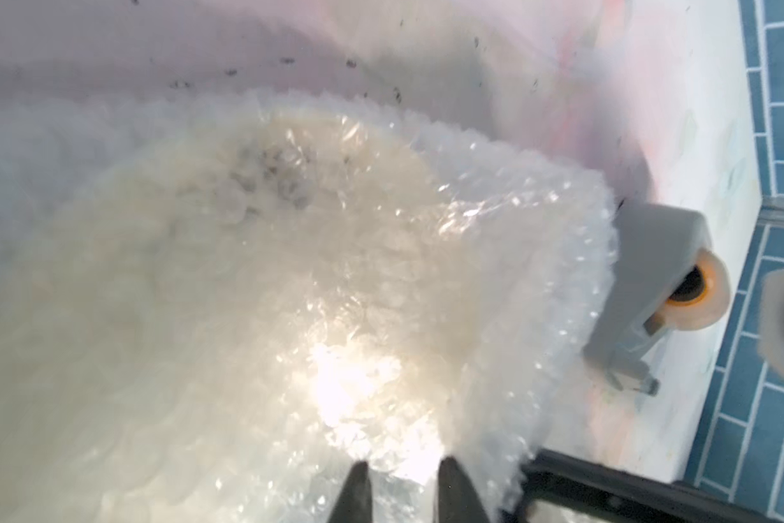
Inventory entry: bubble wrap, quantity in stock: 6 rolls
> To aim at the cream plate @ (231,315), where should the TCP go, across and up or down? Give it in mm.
49 millimetres to the left and 11 millimetres up.
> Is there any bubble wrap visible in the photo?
Yes, there is.
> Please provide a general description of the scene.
A round, cream-coloured object lies beneath clear bubble wrap on a pale surface with pinkish stains and small dark marks. A grey dispenser holding a roll of tape stands nearby, and blue tiles with light grout lines are visible at the edge of the view. Dark gripper tips appear at the bottom of the image.
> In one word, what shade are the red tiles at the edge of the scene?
Blue
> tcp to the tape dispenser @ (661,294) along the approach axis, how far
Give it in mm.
About 145 millimetres.
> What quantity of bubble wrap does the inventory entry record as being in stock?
6 rolls
